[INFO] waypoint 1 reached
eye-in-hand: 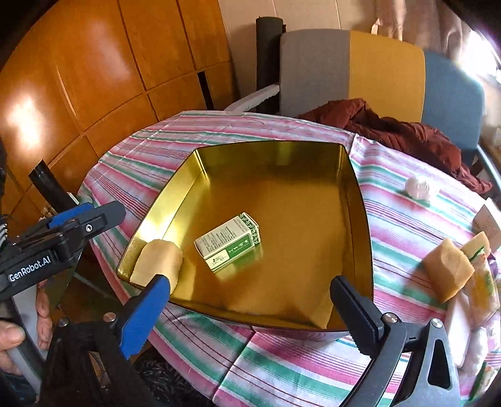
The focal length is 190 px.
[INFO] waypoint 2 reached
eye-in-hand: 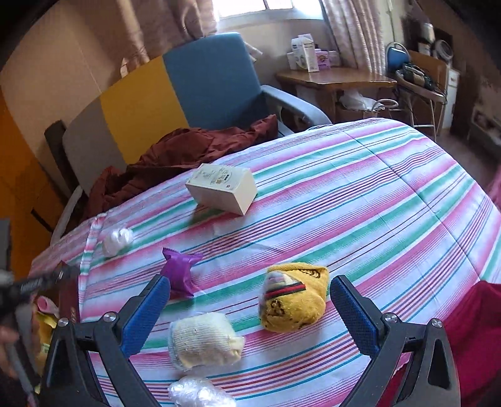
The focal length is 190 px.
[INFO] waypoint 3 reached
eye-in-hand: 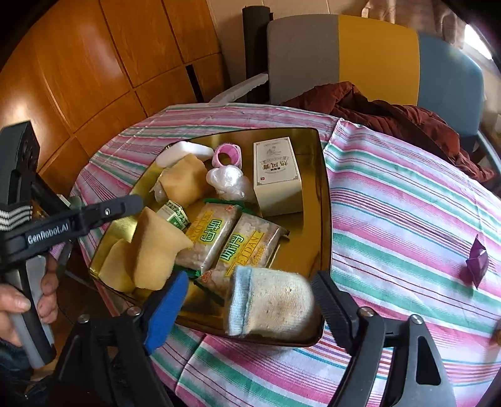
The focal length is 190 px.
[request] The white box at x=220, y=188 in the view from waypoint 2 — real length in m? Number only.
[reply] 0.111
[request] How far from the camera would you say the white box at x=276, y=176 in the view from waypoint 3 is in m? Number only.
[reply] 0.204
